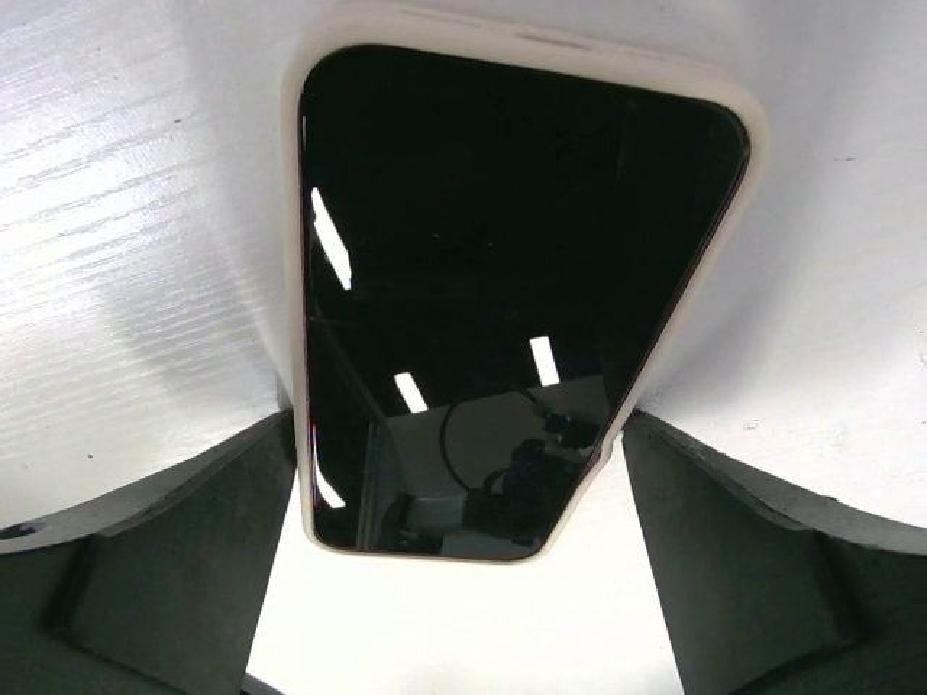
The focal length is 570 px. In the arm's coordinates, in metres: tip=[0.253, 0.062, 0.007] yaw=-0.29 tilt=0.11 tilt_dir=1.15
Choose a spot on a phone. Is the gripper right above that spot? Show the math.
Phone: pixel (493, 261)
Where the gripper would land: (461, 422)
Offset right in the image ≈ 0.007 m
Offset up in the image ≈ 0.061 m
Image right, in the arm's axes = (cos(yaw), sin(yaw)) = (cos(-0.29), sin(-0.29)) = (0.958, -0.286)
Image up, in the arm's axes = (-sin(yaw), cos(yaw)) = (0.286, 0.958)
Move = offset right × image right + offset up × image up = 0.007 × (0.958, -0.286) + 0.061 × (0.286, 0.958) = (0.024, 0.056) m
Target = tip + move = (0.253, 0.062) + (0.024, 0.056) = (0.277, 0.118) m
Distance to move = √(0.024² + 0.056²) = 0.061 m
Lined up (within 0.02 m)? 0.061 ≥ 0.02, so no
